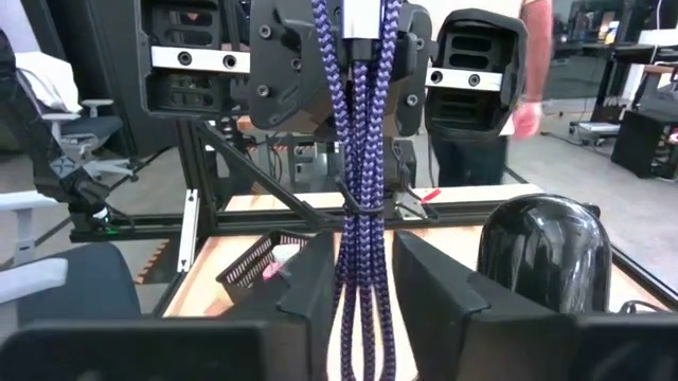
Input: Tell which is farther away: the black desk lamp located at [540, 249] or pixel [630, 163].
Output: Pixel [630, 163]
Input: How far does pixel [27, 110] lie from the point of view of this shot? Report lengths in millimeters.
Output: 594 millimeters
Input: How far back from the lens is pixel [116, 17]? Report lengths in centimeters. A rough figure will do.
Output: 303 centimeters
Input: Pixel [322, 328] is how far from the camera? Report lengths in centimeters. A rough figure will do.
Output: 7 centimeters
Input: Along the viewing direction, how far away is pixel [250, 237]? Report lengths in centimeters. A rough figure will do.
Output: 70 centimeters
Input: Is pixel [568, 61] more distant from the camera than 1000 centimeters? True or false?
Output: False
